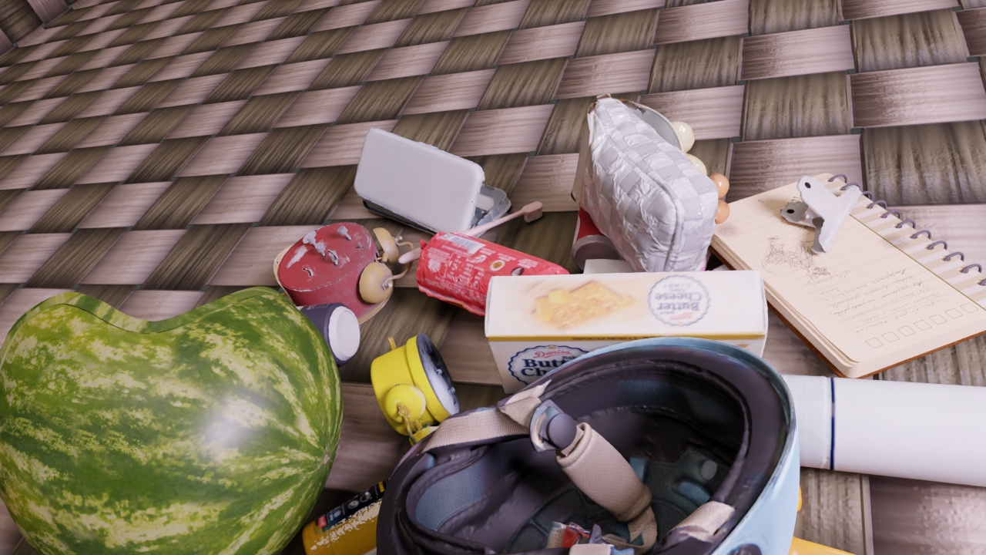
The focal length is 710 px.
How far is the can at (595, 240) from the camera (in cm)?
73.5
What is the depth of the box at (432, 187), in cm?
85.6
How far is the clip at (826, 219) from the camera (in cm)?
64.0
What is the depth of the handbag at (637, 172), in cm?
64.4
